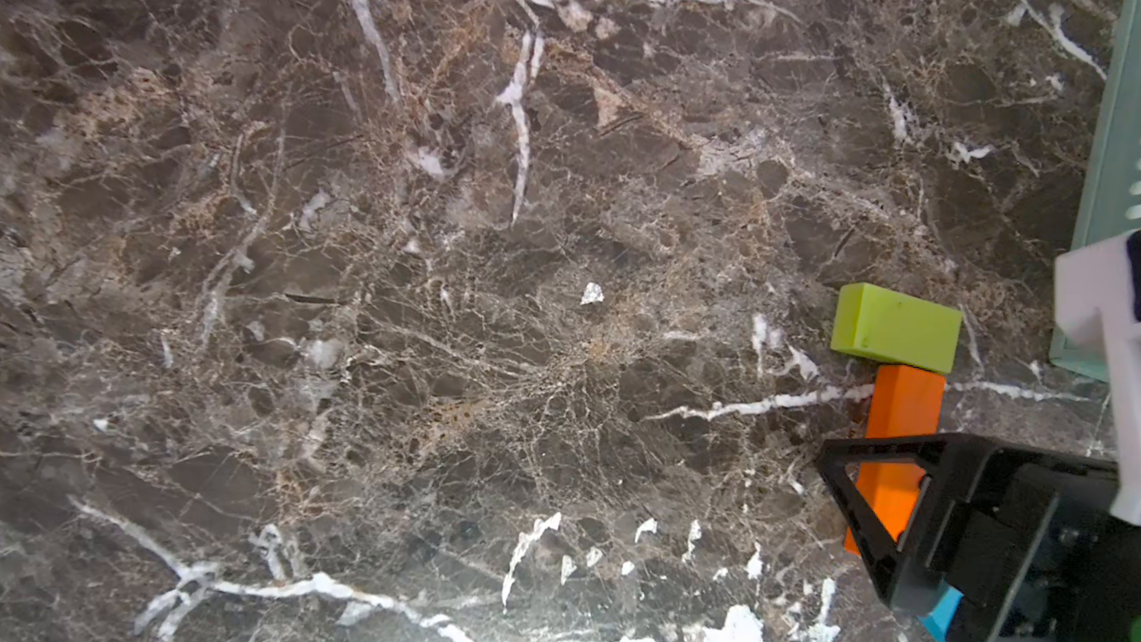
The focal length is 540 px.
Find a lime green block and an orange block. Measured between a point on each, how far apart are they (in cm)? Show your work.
Lime green block: at (890, 327), depth ≈ 25.5 cm
Orange block: at (906, 396), depth ≈ 26.0 cm
Difference across the image ≈ 3.3 cm
Depth difference = 26.0 − 25.5 = 0.5 cm
Total distance = √(difference across the image² + depth difference²) = √(3.3² + 0.5²) = 3.3 cm
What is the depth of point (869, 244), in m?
0.267
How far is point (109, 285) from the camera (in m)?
0.186
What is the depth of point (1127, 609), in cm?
15.7
